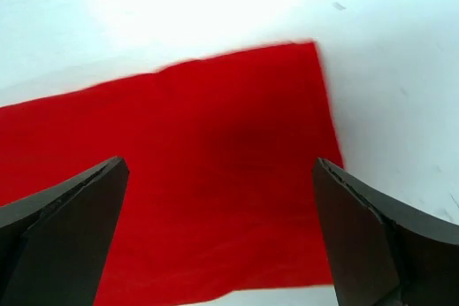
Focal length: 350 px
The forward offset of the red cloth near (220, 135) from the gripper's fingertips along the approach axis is 8 cm.
